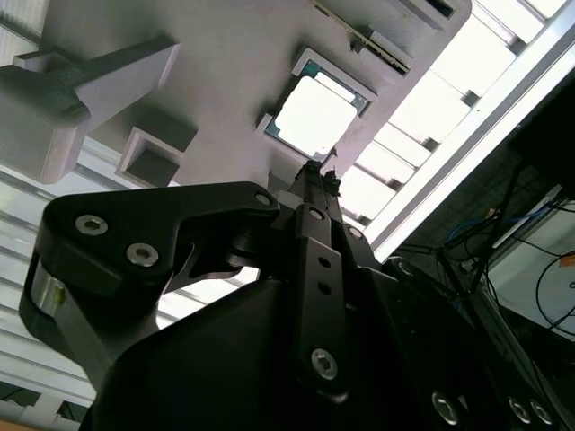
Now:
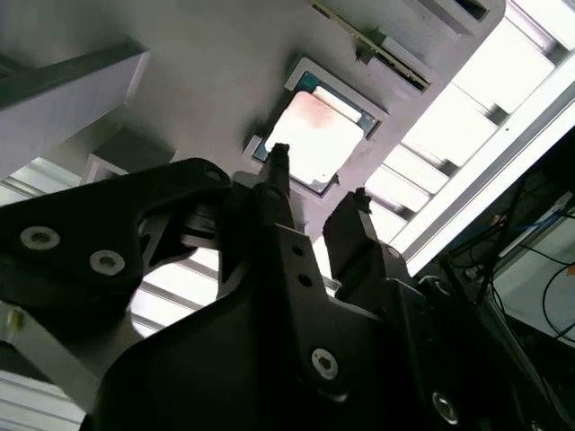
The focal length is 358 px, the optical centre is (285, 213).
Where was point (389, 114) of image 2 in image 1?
[378, 96]
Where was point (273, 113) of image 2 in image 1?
[282, 95]
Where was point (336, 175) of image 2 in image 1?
[334, 148]
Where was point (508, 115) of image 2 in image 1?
[479, 98]
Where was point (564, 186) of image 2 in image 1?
[554, 179]
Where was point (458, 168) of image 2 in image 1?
[438, 144]
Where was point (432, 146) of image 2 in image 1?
[415, 125]
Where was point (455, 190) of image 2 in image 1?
[436, 164]
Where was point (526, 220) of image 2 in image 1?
[519, 213]
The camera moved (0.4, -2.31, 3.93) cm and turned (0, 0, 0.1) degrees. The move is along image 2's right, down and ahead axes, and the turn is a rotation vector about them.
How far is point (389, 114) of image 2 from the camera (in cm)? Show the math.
Same point in image 1: (378, 96)
Lens distortion: small
Corrected for the turn = (378, 96) rotated by (0, 0, -0.1) degrees = (378, 96)
Shift in y = 96 - 114 = -18 px
Pixels from centre = 96 - 213 = -117 px
Depth = (focal length * move down - pixels from centre * move ahead) / shift = (358 * (-2.31) - (-117) * 3.93) / (-18) = (-826.98 - (-459.81)) / (-18) = -367.17 / (-18) = 20.4 cm
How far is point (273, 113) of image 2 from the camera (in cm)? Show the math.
Same point in image 1: (282, 95)
Lens distortion: small
Corrected for the turn = (282, 95) rotated by (0, 0, -0.1) degrees = (282, 95)
Shift in y = 95 - 113 = -18 px
Pixels from centre = 95 - 213 = -118 px
Depth = (focal length * move down - pixels from centre * move ahead) / shift = (358 * (-2.31) - (-118) * 3.93) / (-18) = (-826.98 - (-463.74)) / (-18) = -363.24 / (-18) = 20.2 cm
